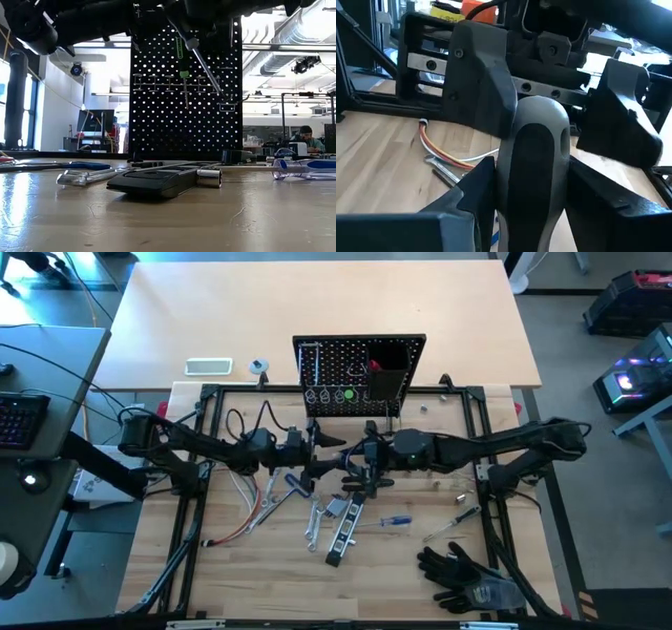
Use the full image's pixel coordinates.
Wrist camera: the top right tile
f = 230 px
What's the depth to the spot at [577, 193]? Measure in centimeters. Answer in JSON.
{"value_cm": 8.0}
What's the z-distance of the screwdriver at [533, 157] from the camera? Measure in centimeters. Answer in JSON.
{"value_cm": 8.0}
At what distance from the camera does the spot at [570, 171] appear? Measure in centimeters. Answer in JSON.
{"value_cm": 8.7}
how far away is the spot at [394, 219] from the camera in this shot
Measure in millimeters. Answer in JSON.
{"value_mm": 35}
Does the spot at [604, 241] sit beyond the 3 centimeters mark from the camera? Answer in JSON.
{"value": true}
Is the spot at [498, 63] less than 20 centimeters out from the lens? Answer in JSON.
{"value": true}
